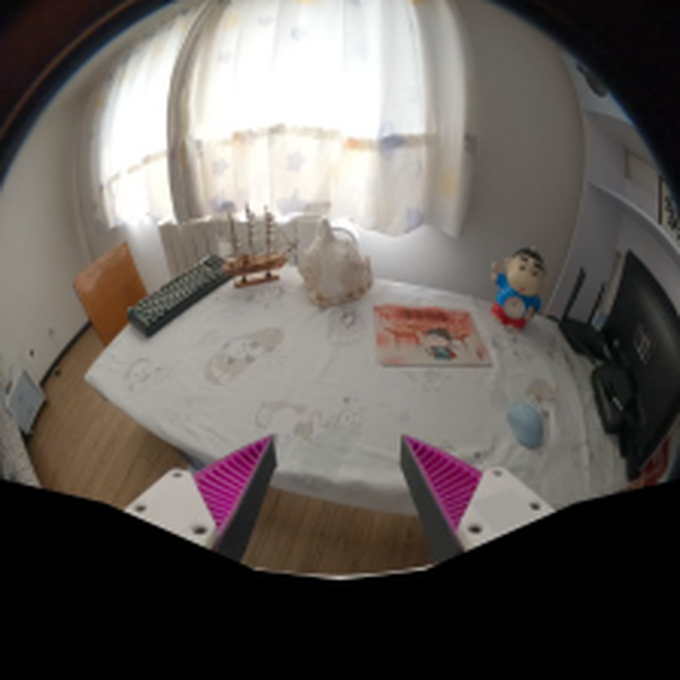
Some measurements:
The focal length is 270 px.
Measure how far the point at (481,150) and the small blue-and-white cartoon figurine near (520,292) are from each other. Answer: About 20.0 in
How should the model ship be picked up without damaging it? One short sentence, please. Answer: Grip it gently by its hull or base, keeping clear of the delicate masts and rigging.
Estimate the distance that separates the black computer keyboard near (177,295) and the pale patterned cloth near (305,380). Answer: About 17.0 in
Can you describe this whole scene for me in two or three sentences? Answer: A table covered with a pale patterned cloth stands in a room with a wood-look floor, in front of a bright curtained window. Various items are spread over it, including decorative pieces and computer equipment. Two gripper fingers with magenta ridged inner surfaces reach in from the bottom of the view.
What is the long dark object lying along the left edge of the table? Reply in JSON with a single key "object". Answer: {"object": "computer keyboard"}
